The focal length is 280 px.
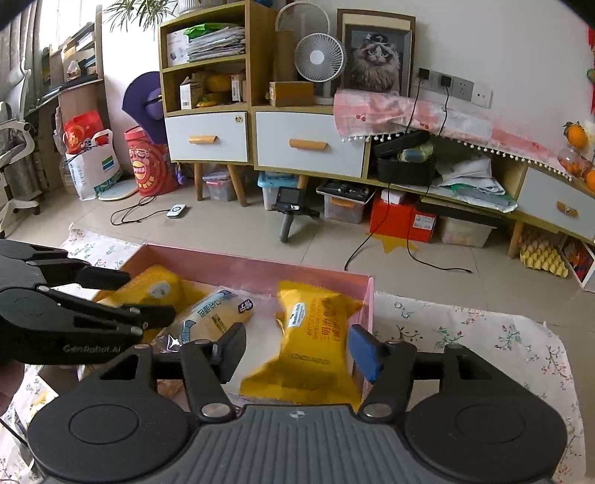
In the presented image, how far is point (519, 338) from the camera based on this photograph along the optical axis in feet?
0.745

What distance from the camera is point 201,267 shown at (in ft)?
0.903

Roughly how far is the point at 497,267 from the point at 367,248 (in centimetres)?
50.3

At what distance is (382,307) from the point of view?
0.269 metres

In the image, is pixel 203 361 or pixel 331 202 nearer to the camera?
pixel 203 361

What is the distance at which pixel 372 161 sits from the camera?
81.1 cm

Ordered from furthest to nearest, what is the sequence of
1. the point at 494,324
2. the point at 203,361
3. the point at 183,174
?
the point at 183,174, the point at 494,324, the point at 203,361

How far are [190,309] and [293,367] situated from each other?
0.324 ft

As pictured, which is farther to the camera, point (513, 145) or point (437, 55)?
point (437, 55)

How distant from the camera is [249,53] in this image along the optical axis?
67.4 centimetres

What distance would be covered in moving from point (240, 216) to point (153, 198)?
501 mm

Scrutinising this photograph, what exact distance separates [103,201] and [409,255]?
149.5 centimetres

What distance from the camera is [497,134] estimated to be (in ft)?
2.078

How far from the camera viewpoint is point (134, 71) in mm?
1011

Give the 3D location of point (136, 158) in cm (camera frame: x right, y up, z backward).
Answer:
(-77.0, 49.5, -107.4)

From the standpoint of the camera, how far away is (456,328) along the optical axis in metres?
0.245

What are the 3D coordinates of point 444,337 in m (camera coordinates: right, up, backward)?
(0.142, -0.073, -0.237)

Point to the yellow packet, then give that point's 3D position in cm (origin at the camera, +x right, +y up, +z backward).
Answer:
(316,346), at (1.1, -5.2, -16.6)
